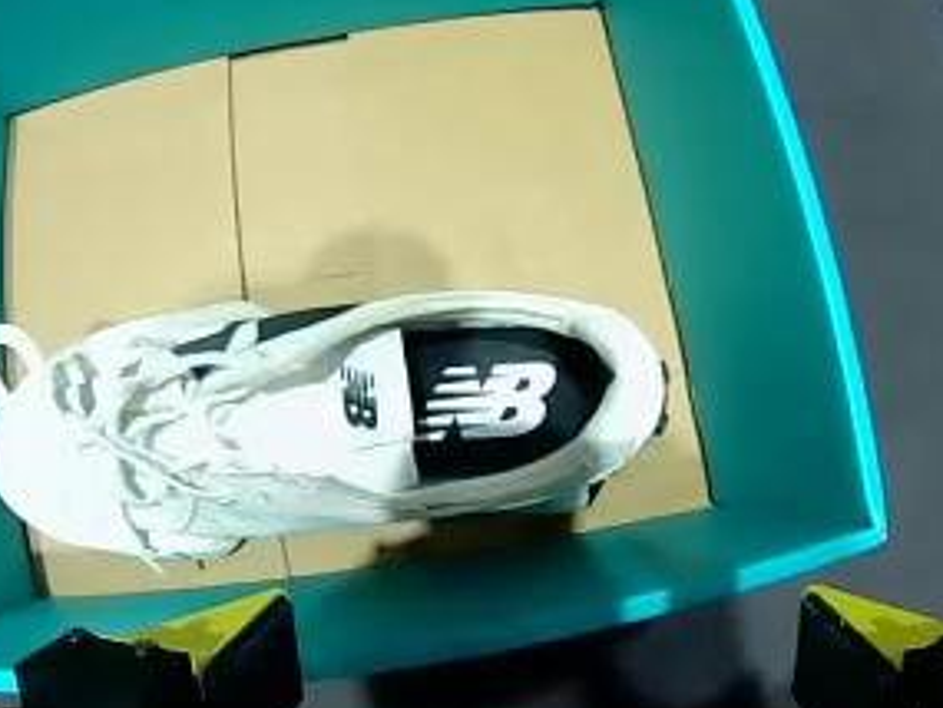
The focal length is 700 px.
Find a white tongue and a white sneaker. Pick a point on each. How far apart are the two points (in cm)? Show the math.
White tongue: pixel (345, 425), depth ≈ 22.2 cm
White sneaker: pixel (206, 431), depth ≈ 23.0 cm
Offset across the image ≈ 5.6 cm
Depth offset = 23.0 - 22.2 = 0.8 cm
Distance = √(offset across the image² + depth offset²) = √(5.6² + 0.8²) = 5.7 cm
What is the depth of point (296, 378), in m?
0.229
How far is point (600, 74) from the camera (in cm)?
36.6
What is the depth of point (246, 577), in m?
0.297
